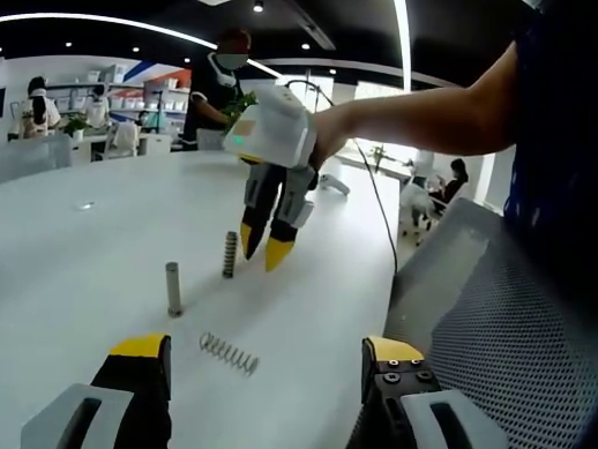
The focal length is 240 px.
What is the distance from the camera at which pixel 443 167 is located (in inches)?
150.95

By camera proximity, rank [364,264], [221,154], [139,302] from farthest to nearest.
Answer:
[221,154]
[364,264]
[139,302]

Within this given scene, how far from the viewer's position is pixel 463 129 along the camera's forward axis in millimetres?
242

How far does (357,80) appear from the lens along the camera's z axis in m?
4.470

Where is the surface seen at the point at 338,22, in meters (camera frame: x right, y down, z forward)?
(0.739, -3.200, 2.876)

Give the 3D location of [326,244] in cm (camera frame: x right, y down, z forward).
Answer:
(5.0, 3.6, 44.5)

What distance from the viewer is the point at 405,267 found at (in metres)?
0.374

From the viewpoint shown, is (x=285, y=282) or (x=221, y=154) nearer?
(x=285, y=282)

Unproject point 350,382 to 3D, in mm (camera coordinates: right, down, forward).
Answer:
(49, 138, 179)

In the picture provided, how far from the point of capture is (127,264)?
0.843ft

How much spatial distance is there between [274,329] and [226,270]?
0.101 m

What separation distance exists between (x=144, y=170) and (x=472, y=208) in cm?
95.5

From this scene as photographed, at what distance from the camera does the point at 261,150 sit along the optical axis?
20.7 centimetres

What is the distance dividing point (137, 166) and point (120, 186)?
0.976ft

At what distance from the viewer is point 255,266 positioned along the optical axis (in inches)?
12.98

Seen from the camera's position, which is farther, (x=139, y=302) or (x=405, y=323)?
(x=405, y=323)

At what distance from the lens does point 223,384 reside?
154 mm

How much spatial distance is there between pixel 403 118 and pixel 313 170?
0.138 meters

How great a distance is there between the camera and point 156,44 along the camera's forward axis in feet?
9.899

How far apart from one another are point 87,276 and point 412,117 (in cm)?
44.6

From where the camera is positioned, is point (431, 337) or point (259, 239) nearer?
point (431, 337)

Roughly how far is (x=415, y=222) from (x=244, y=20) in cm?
429.7

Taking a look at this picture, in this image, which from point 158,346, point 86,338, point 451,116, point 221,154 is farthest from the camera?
point 221,154
